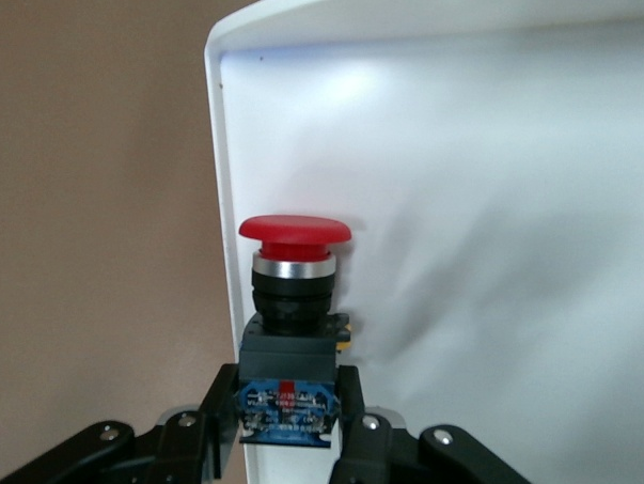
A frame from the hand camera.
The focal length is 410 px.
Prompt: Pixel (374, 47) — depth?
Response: About 14.8 centimetres

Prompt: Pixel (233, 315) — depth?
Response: About 18.0 centimetres

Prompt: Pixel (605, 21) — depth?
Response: About 13.1 centimetres

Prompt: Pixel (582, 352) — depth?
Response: About 16.1 centimetres

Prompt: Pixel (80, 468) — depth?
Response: About 9.7 centimetres

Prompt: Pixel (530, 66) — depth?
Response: About 13.9 centimetres

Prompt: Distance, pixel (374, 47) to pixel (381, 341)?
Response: About 11.6 centimetres

